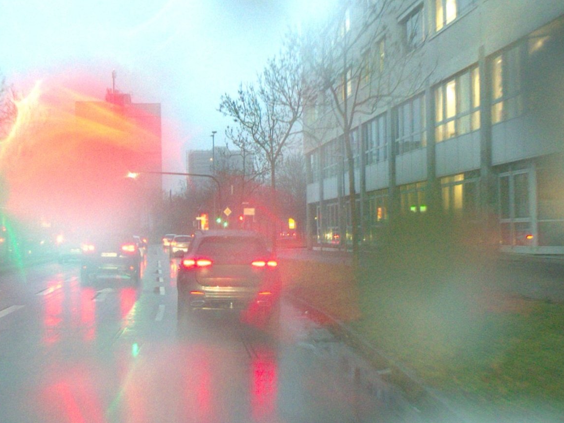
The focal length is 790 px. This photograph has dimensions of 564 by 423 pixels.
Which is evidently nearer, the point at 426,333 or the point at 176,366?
the point at 426,333

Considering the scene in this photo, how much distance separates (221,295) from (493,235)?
1576 cm

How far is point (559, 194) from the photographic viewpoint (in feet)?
89.4

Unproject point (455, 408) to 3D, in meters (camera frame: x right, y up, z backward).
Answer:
(1.52, -1.64, -6.92)

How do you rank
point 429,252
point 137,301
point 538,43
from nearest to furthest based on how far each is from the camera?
1. point 137,301
2. point 538,43
3. point 429,252

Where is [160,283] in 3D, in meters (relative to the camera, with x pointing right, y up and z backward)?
(-2.02, -1.14, -13.02)

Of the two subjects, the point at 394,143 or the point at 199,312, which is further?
the point at 394,143

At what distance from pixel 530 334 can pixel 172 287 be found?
608 cm

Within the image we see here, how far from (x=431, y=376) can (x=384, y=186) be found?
31.7 meters

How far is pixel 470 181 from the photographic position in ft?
95.7

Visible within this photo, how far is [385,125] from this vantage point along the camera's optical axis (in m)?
39.0

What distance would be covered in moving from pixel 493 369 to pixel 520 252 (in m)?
18.3

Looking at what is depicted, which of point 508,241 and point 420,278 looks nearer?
point 420,278

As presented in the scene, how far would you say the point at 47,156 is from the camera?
1675 inches

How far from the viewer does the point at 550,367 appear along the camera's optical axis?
7498mm

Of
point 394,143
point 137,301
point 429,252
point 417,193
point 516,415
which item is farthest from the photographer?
point 394,143

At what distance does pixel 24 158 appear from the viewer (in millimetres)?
42378

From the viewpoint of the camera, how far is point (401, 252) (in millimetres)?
36123

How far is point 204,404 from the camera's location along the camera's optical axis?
42.6 ft

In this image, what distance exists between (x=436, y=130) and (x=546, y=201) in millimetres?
8628

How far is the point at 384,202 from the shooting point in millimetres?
40264

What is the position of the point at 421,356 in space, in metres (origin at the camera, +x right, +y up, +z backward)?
(1.58, -1.56, -8.93)

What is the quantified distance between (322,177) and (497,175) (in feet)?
88.8
